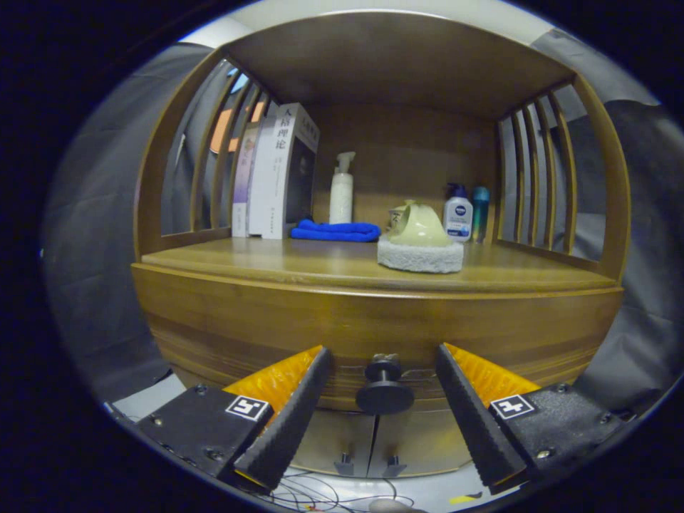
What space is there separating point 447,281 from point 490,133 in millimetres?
523

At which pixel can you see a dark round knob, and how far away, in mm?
(385, 390), 111 mm

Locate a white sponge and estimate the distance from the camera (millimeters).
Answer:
[420,253], 157 millimeters

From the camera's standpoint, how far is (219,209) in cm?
33.4

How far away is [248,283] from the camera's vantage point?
0.150 m

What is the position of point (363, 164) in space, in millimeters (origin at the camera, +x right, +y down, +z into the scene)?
(40, -230, 465)

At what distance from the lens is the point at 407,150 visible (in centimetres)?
44.2

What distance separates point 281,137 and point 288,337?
0.331 meters

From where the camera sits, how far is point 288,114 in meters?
0.302

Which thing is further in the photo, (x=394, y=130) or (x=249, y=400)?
(x=394, y=130)

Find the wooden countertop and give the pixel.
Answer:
[278,264]

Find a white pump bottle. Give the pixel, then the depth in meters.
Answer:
[341, 189], 0.437 meters

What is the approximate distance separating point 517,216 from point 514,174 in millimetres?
117

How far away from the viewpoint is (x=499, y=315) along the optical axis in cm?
12.6

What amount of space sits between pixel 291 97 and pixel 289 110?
17.8cm

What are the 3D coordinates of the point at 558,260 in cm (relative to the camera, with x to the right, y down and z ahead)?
(30.5, 0.5, 21.7)

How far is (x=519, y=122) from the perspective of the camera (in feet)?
0.916

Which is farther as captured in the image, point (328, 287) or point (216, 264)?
point (216, 264)

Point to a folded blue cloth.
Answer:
[335,230]

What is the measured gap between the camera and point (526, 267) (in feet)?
0.592

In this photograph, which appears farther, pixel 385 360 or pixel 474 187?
pixel 474 187

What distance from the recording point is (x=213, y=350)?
16.5cm

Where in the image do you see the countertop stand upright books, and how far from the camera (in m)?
[275,175], 0.328 m
